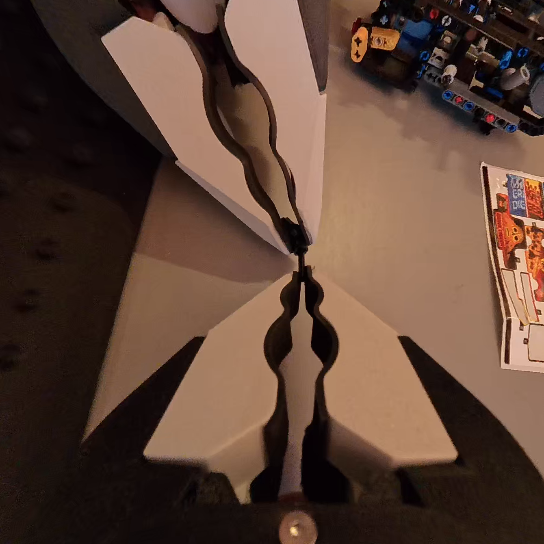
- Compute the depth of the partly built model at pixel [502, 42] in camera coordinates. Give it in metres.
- The partly built model at pixel [502, 42] lies at roughly 0.190 m from the camera.
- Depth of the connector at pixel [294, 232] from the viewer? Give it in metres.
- The connector at pixel [294, 232] appears at a camera distance of 0.162 m.
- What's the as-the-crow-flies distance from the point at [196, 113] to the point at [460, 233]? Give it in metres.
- The point at [196, 113] and the point at [460, 233] are 0.173 m apart.
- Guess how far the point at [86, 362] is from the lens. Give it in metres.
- In camera coordinates, the point at [86, 362] has a depth of 0.139 m.
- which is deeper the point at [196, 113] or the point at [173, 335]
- Of the point at [196, 113] and the point at [173, 335], the one farther from the camera is the point at [173, 335].
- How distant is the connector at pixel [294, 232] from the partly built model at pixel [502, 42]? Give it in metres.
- Between the partly built model at pixel [502, 42] and the connector at pixel [294, 232], the distance is 0.167 m.
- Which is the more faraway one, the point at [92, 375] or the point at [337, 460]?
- Of the point at [92, 375] and the point at [337, 460], the one sitting further away is the point at [92, 375].
